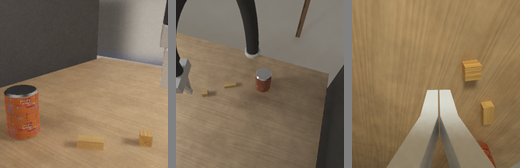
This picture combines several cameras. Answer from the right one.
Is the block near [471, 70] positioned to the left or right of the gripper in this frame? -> Right.
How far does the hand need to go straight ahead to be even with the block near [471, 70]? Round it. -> Around 9 cm.
